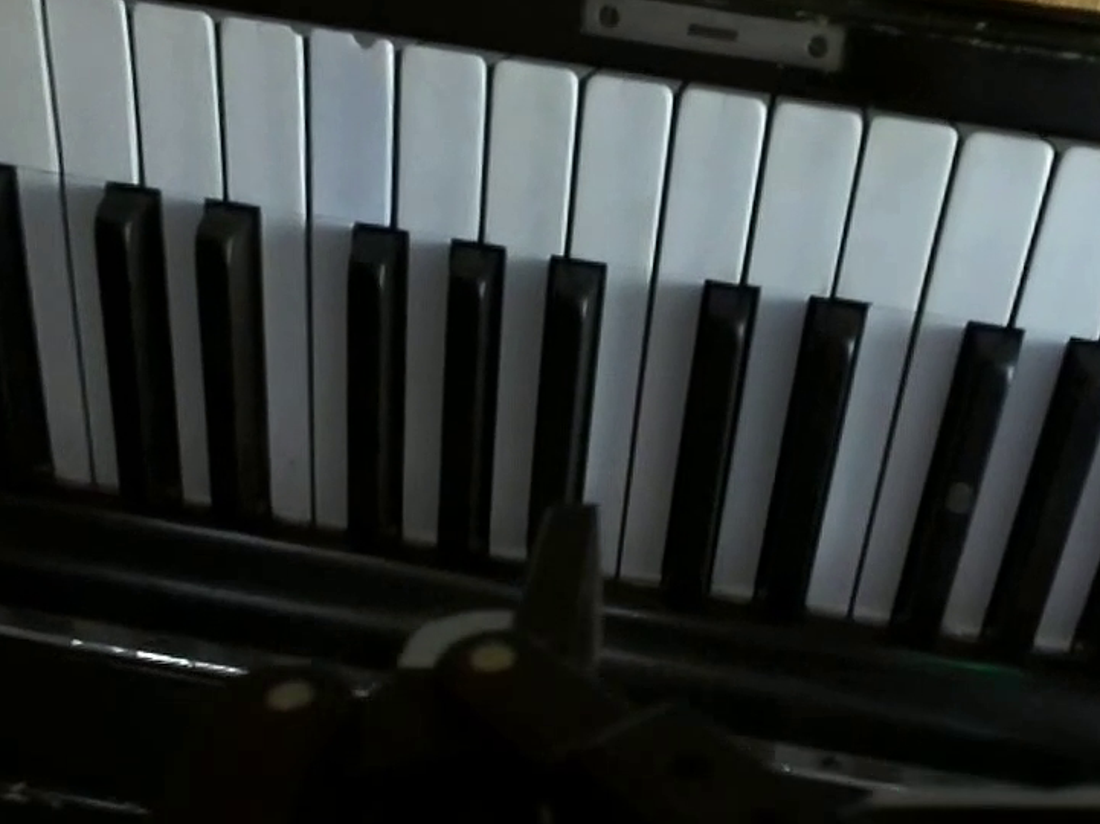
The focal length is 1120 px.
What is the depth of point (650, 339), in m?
0.306
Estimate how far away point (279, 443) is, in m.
0.332
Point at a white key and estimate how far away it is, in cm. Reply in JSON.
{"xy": [816, 133], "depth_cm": 27.9}
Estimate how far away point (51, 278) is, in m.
0.318
